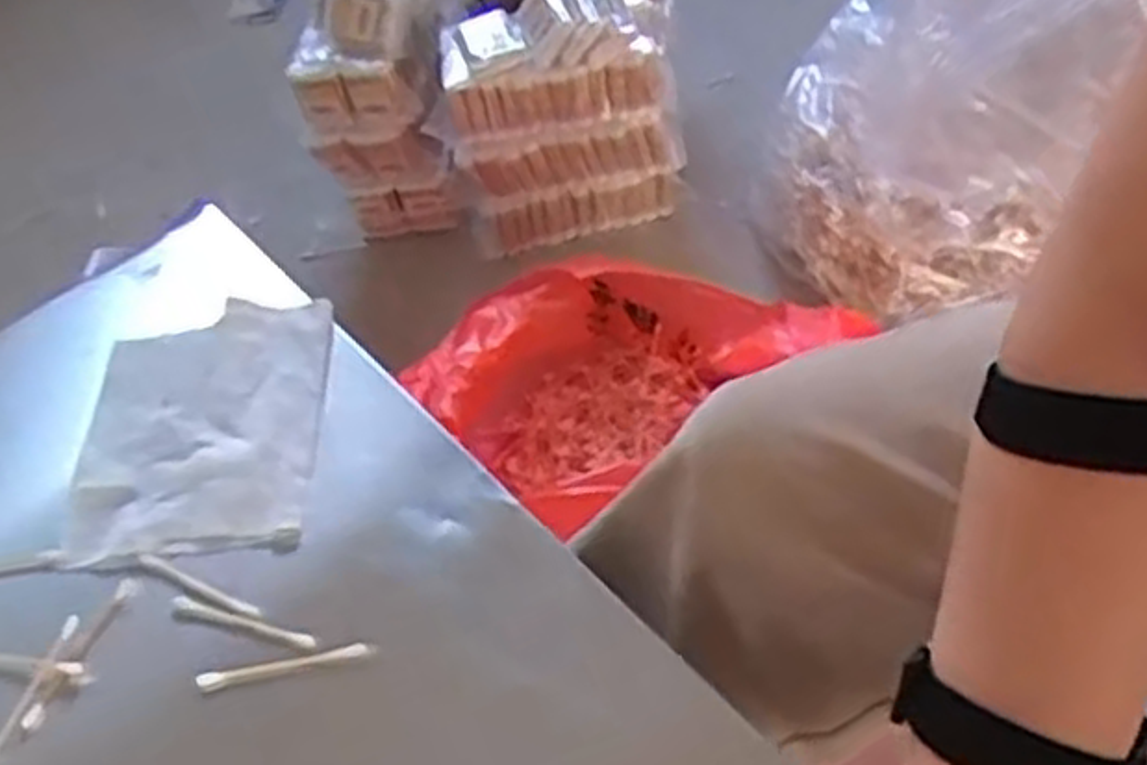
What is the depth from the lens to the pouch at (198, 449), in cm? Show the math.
Edge pixels: (84, 439), (319, 439)
Real size across the view ≈ 11.8 cm
Size in the image = 319 - 84 = 235 px
Focal length ≈ 1250 px
Distance from the camera = focal length × real size / size in the image = 1250 × 11.8 / 235 = 62.8 cm
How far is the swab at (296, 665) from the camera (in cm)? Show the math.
Edge pixels: (195, 685), (377, 650)
Real size across the view ≈ 7.7 cm
Size in the image = √((377 - 195)² + (685 - 650)²) = 185 px
Distance from the camera = focal length × real size / size in the image = 1250 × 7.7 / 185 = 52.0 cm
